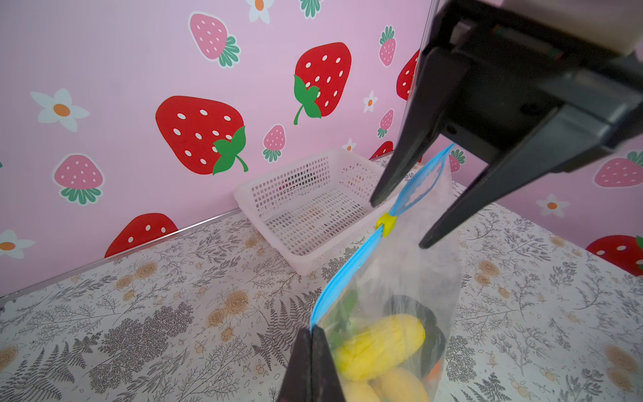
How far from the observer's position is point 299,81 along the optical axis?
0.58 metres

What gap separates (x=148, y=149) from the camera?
473 millimetres

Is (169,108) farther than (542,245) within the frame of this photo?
No

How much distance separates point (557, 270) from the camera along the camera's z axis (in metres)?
0.49

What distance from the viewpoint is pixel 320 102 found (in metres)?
0.64

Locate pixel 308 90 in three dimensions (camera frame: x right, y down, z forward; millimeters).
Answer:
(-11, -301, 601)

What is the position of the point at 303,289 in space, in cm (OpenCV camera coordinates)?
(-1.8, 14.8, 45.6)

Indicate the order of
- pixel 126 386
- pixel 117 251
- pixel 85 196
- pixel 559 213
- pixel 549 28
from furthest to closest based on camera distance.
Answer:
pixel 559 213
pixel 117 251
pixel 85 196
pixel 126 386
pixel 549 28

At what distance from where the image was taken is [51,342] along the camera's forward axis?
14.99 inches

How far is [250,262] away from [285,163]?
0.993 feet

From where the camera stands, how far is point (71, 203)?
0.45 metres

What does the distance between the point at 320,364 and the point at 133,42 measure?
21.20 inches

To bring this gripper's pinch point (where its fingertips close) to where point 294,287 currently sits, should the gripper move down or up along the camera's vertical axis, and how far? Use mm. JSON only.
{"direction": "down", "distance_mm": 95}

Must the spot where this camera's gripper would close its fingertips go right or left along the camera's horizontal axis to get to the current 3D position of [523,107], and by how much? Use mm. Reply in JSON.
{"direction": "right", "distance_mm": 100}

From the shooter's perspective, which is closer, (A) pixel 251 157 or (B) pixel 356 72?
(A) pixel 251 157

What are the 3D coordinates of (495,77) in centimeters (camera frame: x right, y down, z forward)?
(8.6, -5.8, 10.5)

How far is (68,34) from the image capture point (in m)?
0.34

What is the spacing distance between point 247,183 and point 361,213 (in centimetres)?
30.6

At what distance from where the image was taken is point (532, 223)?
599mm

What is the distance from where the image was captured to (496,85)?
108 millimetres

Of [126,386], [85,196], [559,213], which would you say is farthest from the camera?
[559,213]

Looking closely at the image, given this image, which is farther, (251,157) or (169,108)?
(251,157)

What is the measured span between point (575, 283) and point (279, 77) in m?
0.78

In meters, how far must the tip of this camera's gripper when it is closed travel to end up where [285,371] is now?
0.32

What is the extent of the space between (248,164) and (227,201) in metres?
0.12

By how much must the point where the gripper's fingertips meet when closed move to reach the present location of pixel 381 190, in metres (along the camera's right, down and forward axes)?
(0.042, -0.062, 0.039)

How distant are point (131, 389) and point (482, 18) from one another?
0.54 metres
